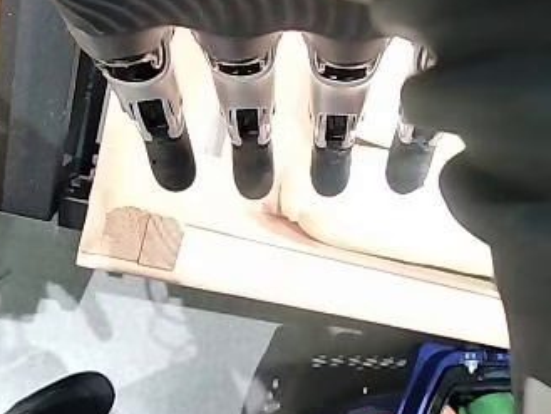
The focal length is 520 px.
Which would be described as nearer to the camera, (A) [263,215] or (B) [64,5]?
(B) [64,5]

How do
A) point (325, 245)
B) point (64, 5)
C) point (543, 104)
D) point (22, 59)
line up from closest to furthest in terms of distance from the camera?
point (543, 104) → point (64, 5) → point (22, 59) → point (325, 245)

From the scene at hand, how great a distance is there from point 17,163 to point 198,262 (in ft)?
0.315

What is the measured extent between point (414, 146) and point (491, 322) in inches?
8.39

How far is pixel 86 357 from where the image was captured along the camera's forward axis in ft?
2.109

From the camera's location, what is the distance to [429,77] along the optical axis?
0.210 ft

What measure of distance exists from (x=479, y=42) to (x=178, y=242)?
0.218 metres

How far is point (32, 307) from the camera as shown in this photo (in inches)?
25.14

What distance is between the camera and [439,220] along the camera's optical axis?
32.5 cm

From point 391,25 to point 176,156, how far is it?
109 millimetres

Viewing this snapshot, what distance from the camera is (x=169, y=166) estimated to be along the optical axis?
169 millimetres

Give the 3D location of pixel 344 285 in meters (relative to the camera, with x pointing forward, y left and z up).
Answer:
(0.302, -0.040, -0.046)

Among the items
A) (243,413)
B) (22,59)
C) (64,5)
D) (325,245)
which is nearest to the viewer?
(64,5)

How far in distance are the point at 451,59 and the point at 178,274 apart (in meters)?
0.217

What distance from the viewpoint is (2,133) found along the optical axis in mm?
261

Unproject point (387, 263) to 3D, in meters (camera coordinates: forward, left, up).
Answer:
(0.326, -0.071, -0.036)

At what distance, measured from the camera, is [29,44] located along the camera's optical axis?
0.252m

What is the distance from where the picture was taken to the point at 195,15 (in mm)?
92

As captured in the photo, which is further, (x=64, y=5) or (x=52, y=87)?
(x=52, y=87)

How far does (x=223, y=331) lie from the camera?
0.705 metres

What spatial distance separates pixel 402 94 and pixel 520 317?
3.3 centimetres

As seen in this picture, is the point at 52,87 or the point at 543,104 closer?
the point at 543,104

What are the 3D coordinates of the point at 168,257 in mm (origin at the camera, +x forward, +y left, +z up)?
(253, 51, -25)
